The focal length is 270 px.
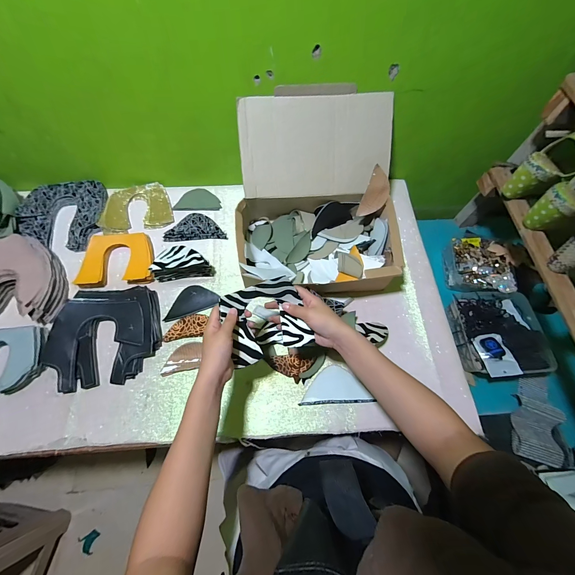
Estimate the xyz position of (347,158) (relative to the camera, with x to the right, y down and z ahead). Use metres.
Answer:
(0.128, -0.276, 0.574)

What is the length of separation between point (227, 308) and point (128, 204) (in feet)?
1.506

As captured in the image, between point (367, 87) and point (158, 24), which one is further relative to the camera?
point (367, 87)

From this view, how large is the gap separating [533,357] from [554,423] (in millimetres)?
136

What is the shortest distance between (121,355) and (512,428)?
85.1 centimetres

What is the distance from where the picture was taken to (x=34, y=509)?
3.296ft

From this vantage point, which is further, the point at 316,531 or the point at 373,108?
the point at 373,108

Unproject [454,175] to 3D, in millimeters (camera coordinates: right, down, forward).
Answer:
(449, -303, 723)

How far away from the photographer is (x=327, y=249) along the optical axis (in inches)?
24.61

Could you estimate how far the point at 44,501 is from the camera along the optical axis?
1035 millimetres

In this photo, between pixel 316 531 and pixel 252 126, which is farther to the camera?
pixel 252 126

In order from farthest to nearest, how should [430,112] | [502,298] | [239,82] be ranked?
[502,298]
[430,112]
[239,82]

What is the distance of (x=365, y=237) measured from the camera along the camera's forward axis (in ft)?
2.058

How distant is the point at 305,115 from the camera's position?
0.541 meters

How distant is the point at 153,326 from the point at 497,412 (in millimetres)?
783

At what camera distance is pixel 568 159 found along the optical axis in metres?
0.505

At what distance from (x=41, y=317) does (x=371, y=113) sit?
30.61 inches

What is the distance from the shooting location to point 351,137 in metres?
0.558

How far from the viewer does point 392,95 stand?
0.524 metres

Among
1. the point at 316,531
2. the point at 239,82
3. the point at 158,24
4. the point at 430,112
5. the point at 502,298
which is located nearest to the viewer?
the point at 316,531

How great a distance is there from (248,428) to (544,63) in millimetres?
873

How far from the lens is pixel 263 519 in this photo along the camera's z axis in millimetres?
276

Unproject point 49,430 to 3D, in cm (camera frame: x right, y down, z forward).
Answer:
(-42.7, 25.4, 49.6)
